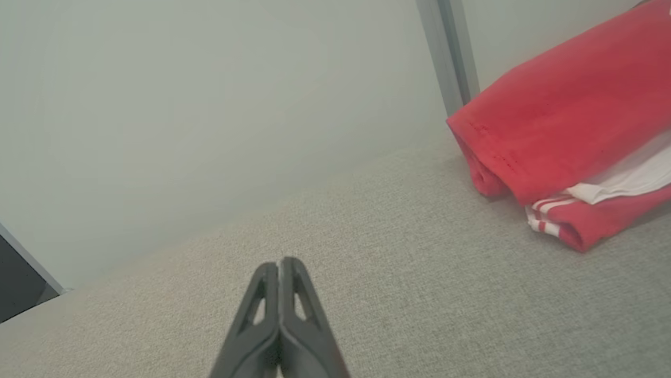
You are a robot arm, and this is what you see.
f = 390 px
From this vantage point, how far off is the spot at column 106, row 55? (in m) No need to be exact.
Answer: 0.67 m
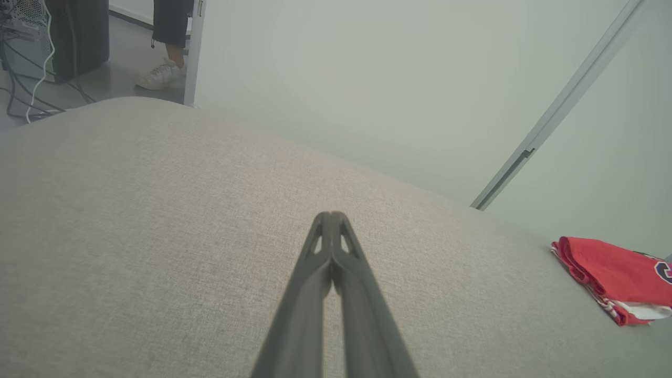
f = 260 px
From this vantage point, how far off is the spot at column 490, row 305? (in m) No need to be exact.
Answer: 0.29 m
